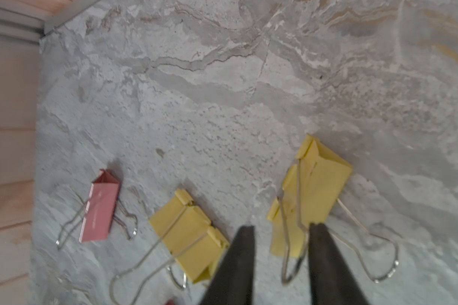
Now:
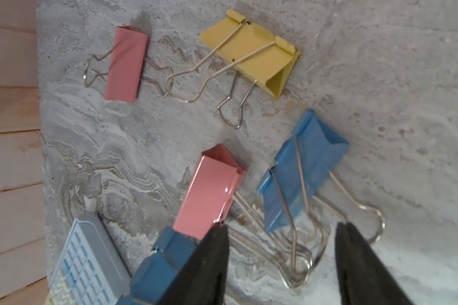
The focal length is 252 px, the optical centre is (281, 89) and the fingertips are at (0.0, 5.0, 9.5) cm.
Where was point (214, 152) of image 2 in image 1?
out of view
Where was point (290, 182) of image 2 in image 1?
out of view
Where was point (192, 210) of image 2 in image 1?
out of view
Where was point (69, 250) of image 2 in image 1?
out of view
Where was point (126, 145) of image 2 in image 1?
[98, 273]
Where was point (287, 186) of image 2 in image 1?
out of view
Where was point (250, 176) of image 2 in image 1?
out of view
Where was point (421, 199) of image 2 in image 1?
out of view
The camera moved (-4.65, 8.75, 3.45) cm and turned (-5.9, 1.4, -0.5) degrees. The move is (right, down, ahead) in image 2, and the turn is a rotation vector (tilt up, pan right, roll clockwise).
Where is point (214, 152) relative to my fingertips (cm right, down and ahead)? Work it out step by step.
Same point in image 1: out of view, so can't triangulate
Estimated depth ≈ 14.2 cm
Right of the camera ≈ -3.8 cm
Down from the camera ≈ 3.3 cm
From the fingertips = (right, down, depth) − fingertips = (-3.8, 3.3, 14.2) − (0.0, 5.0, 9.5) = (-3.8, -1.7, 4.7) cm
Between the fingers? no
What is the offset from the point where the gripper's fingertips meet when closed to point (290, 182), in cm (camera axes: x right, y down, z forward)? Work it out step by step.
Same point in image 1: out of view, so can't triangulate
Estimated depth ≈ 11.7 cm
Right of the camera ≈ 0.4 cm
Down from the camera ≈ 4.0 cm
From the fingertips = (right, down, depth) − fingertips = (0.4, 4.0, 11.7) − (0.0, 5.0, 9.5) = (0.4, -1.0, 2.2) cm
Between the fingers? no
